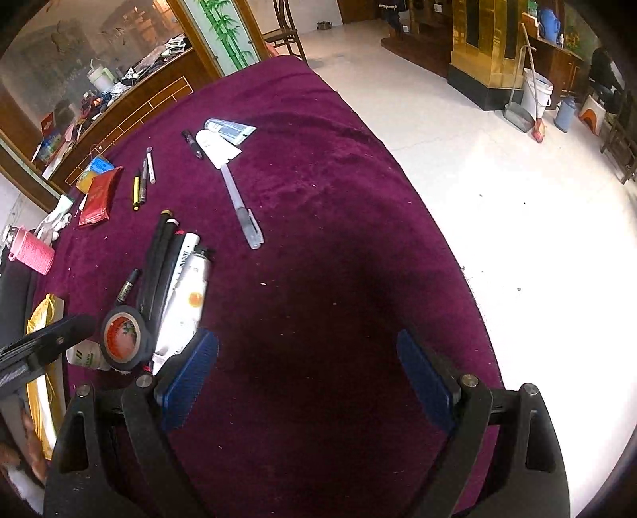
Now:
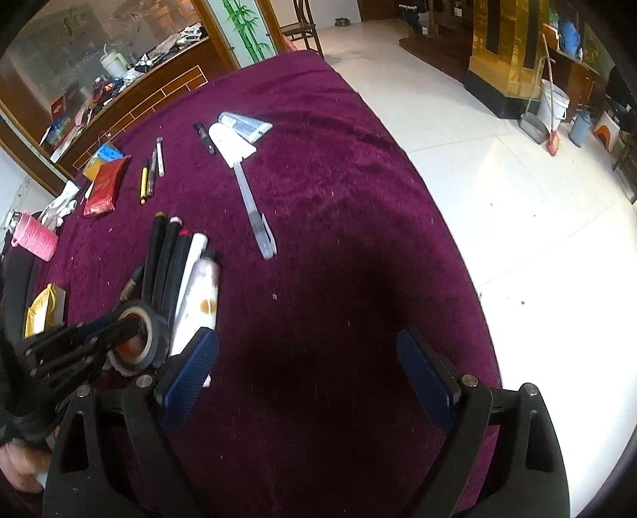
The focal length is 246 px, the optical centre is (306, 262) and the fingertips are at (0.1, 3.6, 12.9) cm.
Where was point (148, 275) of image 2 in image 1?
[144, 276]
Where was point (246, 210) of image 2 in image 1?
[234, 207]
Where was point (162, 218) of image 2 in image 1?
[156, 222]
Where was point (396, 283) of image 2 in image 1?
[380, 264]
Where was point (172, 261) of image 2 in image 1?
[166, 261]
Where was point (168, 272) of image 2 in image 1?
[162, 272]
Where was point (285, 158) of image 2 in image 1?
[269, 157]
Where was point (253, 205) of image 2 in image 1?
[240, 202]
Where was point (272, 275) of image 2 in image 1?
[260, 265]
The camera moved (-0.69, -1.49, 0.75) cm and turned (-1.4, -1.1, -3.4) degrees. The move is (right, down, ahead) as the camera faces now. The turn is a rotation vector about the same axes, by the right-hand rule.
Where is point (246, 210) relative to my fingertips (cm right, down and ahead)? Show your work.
Match in image 1: (234, 207)
Lens distortion: too large to triangulate
Estimated depth ≈ 23.5 cm
Right of the camera ≈ -5.9 cm
Down from the camera ≈ -5.1 cm
From the fingertips = (right, down, depth) − fingertips = (-5.9, -5.1, 23.5) − (0.1, 3.6, 12.9) = (-6.0, -8.7, 10.6) cm
Would closing now pinch that exact spot? no
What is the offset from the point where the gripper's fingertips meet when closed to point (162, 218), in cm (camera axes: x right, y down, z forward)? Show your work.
Match in image 1: (156, 222)
Lens distortion: too large to triangulate
Estimated depth ≈ 25.6 cm
Right of the camera ≈ -17.3 cm
Down from the camera ≈ -5.3 cm
From the fingertips = (right, down, depth) − fingertips = (-17.3, -5.3, 25.6) − (0.1, 3.6, 12.9) = (-17.4, -8.9, 12.7) cm
Would closing now pinch that exact spot? no
